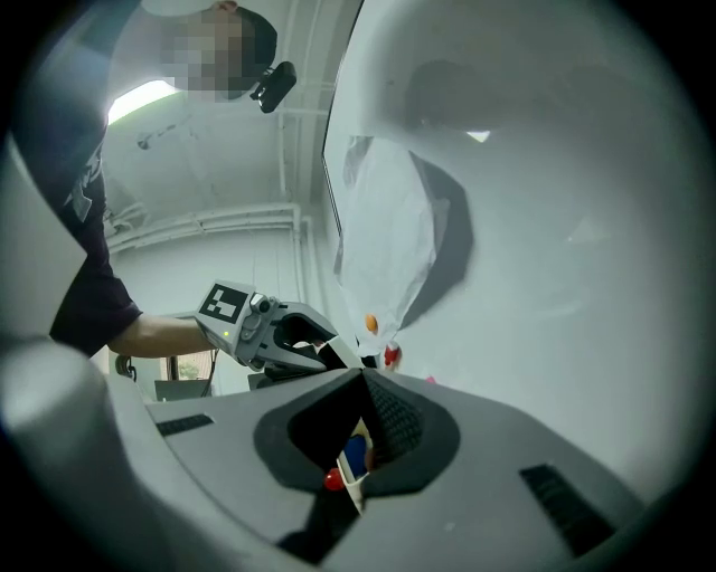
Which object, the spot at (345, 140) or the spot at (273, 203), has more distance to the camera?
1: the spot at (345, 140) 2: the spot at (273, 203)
2
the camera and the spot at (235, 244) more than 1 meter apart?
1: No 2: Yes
2
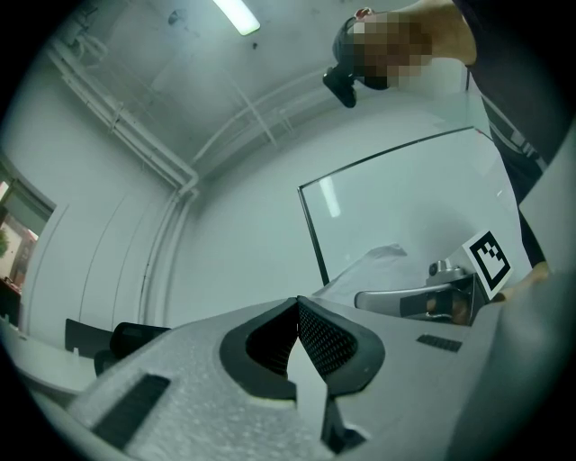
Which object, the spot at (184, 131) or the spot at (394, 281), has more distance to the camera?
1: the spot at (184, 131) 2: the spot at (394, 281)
1
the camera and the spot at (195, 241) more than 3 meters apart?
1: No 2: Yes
1
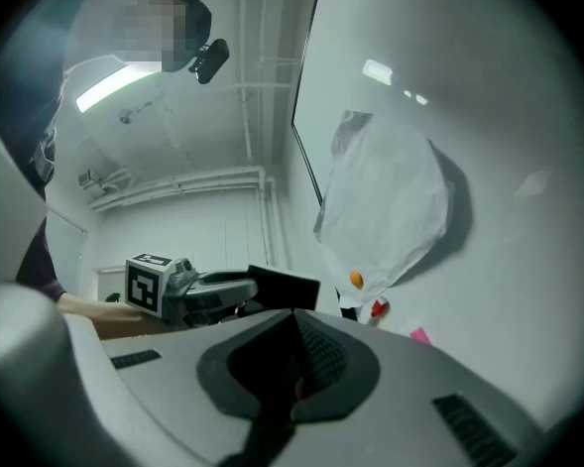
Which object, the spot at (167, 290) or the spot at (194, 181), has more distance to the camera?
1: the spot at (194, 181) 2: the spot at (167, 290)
1
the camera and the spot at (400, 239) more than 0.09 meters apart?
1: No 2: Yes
2
